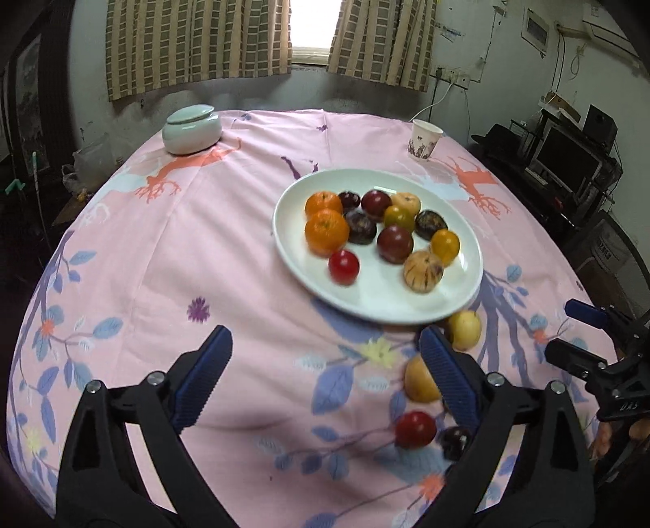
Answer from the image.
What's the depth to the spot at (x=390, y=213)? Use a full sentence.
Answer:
The spot at (x=390, y=213) has a depth from the camera of 28.7 cm.
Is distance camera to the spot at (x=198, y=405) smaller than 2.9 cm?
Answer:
no
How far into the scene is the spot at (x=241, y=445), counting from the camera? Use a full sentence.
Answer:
The estimated depth of the spot at (x=241, y=445) from the camera is 14.0 cm.
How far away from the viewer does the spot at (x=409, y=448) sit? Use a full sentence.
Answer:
The camera is separated from the spot at (x=409, y=448) by 13.9 cm.
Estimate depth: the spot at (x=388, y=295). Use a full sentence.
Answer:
The spot at (x=388, y=295) appears at a camera distance of 24.5 cm.
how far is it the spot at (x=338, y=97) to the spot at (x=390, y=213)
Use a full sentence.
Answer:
The spot at (x=390, y=213) lies at a distance from the spot at (x=338, y=97) of about 101.1 cm.
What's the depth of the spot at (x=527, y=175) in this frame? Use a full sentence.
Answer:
From the lens, the spot at (x=527, y=175) is about 85.4 cm away.
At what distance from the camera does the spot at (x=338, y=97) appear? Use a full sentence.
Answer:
Along the camera's viewing axis, the spot at (x=338, y=97) is 101.0 cm out.
